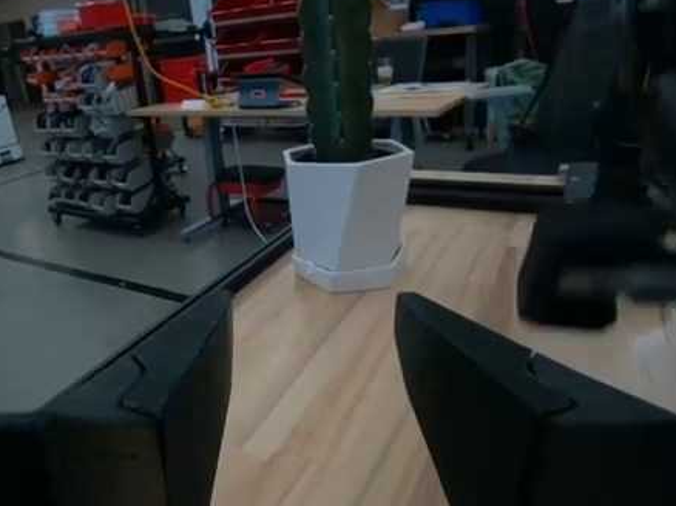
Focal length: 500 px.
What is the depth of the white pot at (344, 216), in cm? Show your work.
Real size ≈ 11.7 cm
Edges: (291, 220), (402, 213)
Size in the image = √((402 − 291)² + (220 − 213)²) = 111 px
Depth = focal length × real size / size in the image = 500 × 11.7 / 111 = 52.7 cm
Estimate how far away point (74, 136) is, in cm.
329.2
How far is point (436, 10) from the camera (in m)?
3.584
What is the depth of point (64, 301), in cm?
253.7
